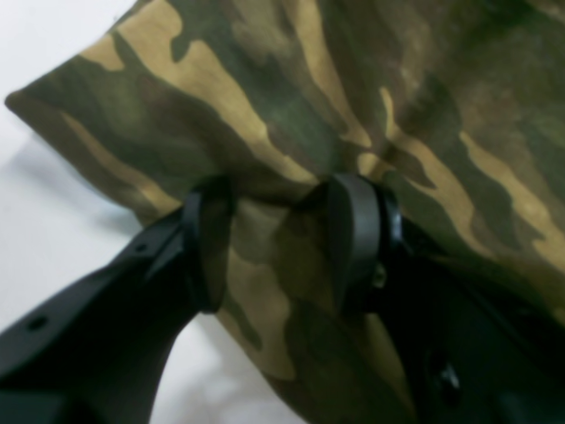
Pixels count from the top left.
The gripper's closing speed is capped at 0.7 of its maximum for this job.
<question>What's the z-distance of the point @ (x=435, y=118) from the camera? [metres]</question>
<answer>0.12</answer>
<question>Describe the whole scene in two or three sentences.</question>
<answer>Two dark gripper fingers reach in from the bottom of the view and press against a piece of camouflage-patterned cloth. The cloth is creased and patterned in dark green, brown and tan. It lies over a plain, pale surface.</answer>
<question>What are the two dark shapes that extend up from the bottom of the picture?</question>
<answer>They are the fingers of the gripper.</answer>
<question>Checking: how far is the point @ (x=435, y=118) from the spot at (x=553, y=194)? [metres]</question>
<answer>0.06</answer>
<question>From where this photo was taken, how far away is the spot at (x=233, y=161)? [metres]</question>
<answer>0.11</answer>
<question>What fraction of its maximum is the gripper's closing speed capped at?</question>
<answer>0.7 of maximum</answer>
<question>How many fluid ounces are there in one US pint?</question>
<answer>There are 16 US fluid ounces in one US pint.</answer>
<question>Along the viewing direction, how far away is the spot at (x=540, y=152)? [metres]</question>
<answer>0.12</answer>
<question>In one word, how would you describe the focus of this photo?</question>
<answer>Blurry</answer>
